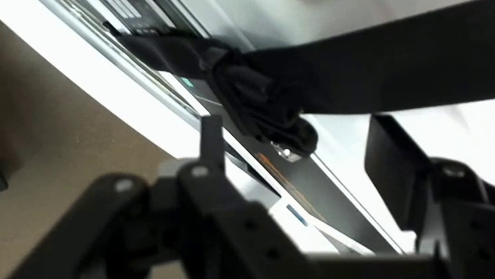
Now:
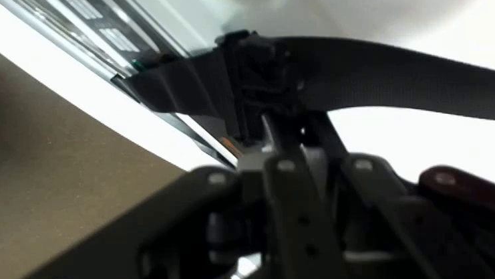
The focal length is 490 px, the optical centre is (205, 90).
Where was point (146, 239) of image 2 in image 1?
on the gripper
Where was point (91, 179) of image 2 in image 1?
hidden
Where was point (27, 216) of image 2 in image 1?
[49, 213]
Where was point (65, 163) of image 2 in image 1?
[91, 163]
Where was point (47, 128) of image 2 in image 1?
[75, 127]
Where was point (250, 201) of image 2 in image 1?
on the gripper
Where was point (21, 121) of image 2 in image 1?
[50, 118]
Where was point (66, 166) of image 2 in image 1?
[91, 166]
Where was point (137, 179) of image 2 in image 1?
hidden
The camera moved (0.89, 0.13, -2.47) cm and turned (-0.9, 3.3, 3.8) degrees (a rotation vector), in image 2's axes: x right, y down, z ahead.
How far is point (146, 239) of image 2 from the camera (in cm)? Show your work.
Match in image 1: it moves with the camera, so can't triangulate
Estimated depth ≈ 9.8 cm
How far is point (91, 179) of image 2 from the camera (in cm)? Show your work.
Match in image 1: hidden, so can't triangulate
Estimated depth ≈ 140.3 cm
